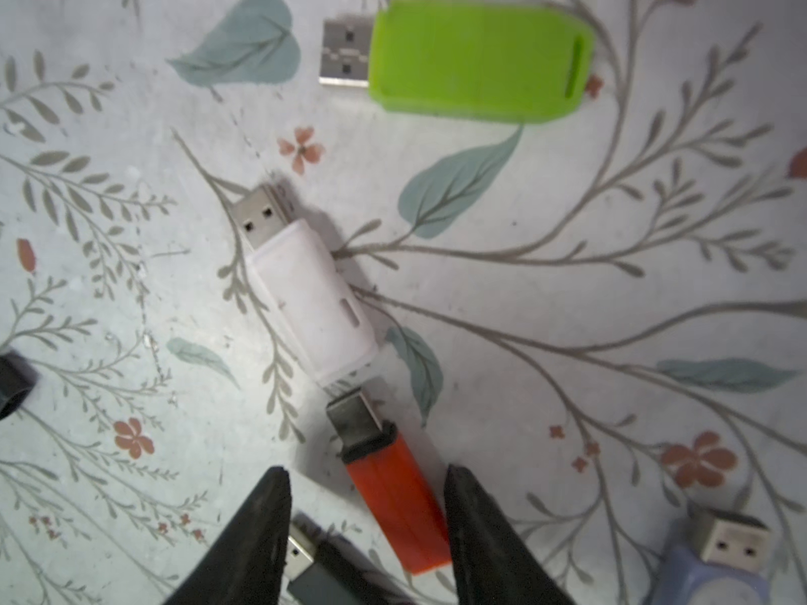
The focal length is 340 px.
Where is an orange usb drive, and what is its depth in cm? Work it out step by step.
Location: (393, 505)
Edge pixels: (341, 396), (439, 567)
Size in pixels = sqrt((439 - 341)**2 + (567 - 396)**2) = 197 px
Physical size ~ 5.4 cm
Distance = focal length * physical size / size in pixels = 340 * 5.4 / 197 = 9.3 cm
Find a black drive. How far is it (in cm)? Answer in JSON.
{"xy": [322, 571], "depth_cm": 10.3}
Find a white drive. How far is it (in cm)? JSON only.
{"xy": [311, 299], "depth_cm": 8.5}
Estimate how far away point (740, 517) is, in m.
0.084
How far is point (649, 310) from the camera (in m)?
0.081
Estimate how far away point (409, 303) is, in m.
0.090
